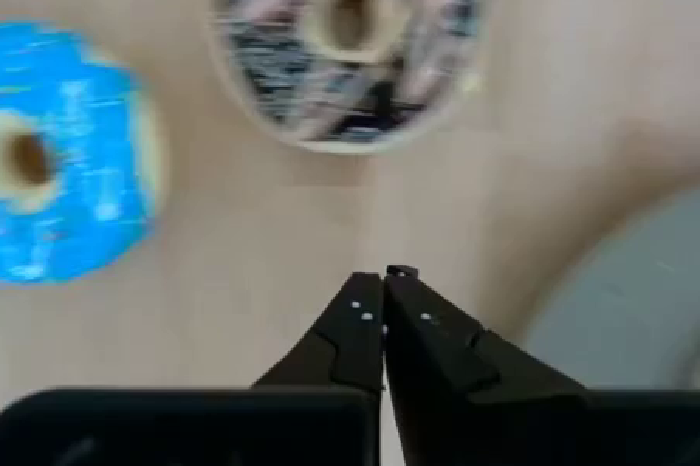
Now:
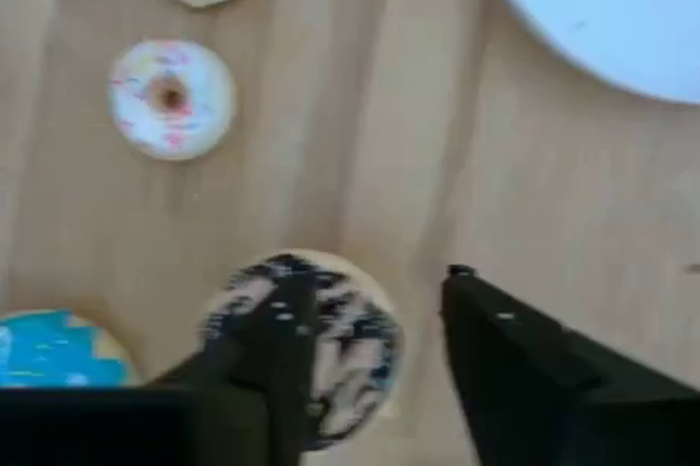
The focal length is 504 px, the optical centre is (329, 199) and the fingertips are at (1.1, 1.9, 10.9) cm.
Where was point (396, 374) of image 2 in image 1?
[483, 23]
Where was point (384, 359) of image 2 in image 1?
out of view
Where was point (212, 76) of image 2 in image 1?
out of view
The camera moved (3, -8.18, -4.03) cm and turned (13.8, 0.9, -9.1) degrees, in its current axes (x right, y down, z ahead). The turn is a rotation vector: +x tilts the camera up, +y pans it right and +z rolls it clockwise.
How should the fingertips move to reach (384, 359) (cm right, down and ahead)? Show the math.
Same point in image 1: out of view, so can't triangulate
Depth by eye: about 19.2 cm
Right of the camera = (x - centre x) * depth / focal length = (384 - 329) * 19.2 / 504 = 2.1 cm
Down from the camera = (y - centre y) * depth / focal length = (359 - 199) * 19.2 / 504 = 6.1 cm
From the fingertips = (right, down, depth) - fingertips = (2.1, 6.1, 19.2) - (1.1, 1.9, 10.9) = (1.0, 4.2, 8.3) cm
Would the fingertips close on that exact spot? no
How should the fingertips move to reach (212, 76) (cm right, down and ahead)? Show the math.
Same point in image 1: out of view, so can't triangulate
Depth by eye: about 20.1 cm
Right of the camera = (x - centre x) * depth / focal length = (212 - 329) * 20.1 / 504 = -4.7 cm
Down from the camera = (y - centre y) * depth / focal length = (76 - 199) * 20.1 / 504 = -4.9 cm
From the fingertips = (right, down, depth) - fingertips = (-4.7, -4.9, 20.1) - (1.1, 1.9, 10.9) = (-5.8, -6.8, 9.2) cm
Would the fingertips close on that exact spot? no
